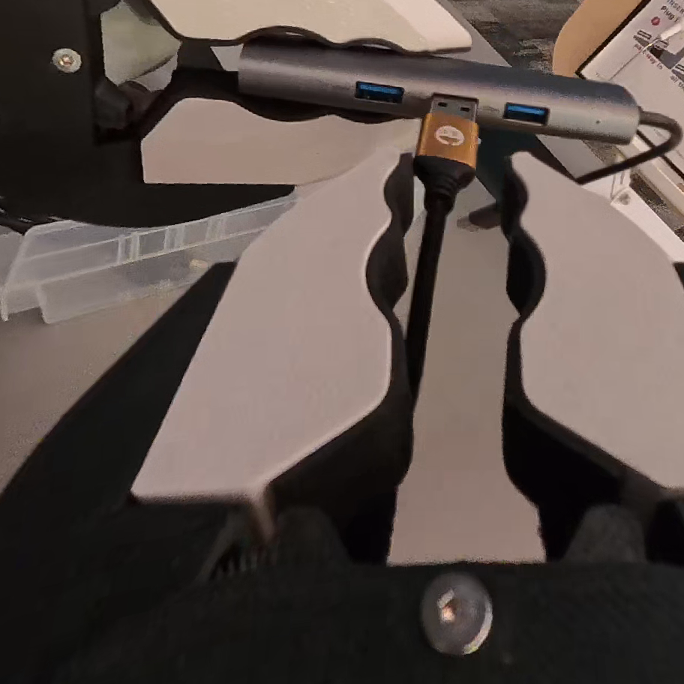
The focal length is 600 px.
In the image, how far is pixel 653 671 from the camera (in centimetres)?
5.1

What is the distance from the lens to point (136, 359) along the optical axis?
8.8cm

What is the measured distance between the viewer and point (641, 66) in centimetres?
38.8

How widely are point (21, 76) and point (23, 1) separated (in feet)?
0.057

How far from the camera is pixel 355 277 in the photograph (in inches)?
3.69

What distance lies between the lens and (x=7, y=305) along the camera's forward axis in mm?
353

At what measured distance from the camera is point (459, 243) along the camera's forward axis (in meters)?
0.499

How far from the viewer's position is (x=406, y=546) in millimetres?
375

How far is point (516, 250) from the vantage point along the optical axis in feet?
0.317

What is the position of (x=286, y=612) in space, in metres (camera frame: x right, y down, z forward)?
(-0.003, 0.021, 0.059)

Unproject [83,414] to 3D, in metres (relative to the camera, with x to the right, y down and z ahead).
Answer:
(-0.029, 0.007, 0.083)

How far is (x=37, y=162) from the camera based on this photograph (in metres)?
0.162

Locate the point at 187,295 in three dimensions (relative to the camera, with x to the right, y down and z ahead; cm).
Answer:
(-2.1, -0.8, 9.6)
